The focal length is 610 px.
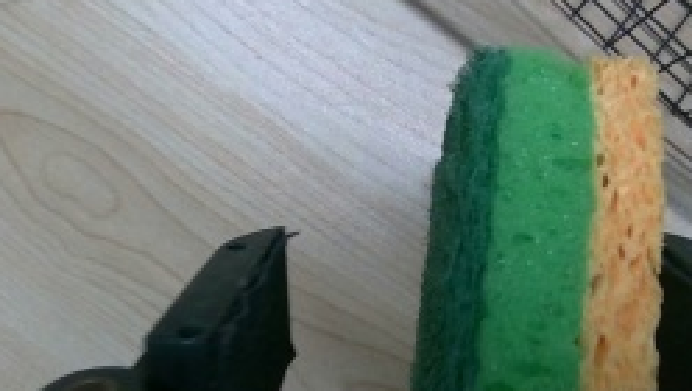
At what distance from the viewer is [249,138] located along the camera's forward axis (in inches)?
6.92

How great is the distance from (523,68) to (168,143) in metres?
0.124

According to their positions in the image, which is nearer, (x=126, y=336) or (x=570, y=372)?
(x=570, y=372)

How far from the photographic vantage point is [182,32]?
180 mm

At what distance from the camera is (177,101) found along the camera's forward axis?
7.03 inches

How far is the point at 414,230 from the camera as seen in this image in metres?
0.169

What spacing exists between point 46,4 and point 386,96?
0.330 feet

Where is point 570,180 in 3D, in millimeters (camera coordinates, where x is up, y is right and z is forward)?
(2, 27, 70)

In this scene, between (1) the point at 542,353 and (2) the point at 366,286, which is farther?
(2) the point at 366,286

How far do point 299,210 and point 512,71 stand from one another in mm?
104

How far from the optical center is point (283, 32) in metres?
0.177

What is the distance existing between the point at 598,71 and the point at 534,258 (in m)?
0.027

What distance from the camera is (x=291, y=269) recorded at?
0.172m

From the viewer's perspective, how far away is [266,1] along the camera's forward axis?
0.178m

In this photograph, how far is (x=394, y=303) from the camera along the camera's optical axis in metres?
0.168

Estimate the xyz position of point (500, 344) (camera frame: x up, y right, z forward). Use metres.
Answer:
(-0.017, 0.018, 0.068)

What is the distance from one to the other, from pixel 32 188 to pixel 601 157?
163mm

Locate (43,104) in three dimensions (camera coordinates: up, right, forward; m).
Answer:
(0.025, -0.085, 0.183)

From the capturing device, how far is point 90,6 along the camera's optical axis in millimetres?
183

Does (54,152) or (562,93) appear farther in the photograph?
(54,152)

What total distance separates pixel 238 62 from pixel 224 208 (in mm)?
41
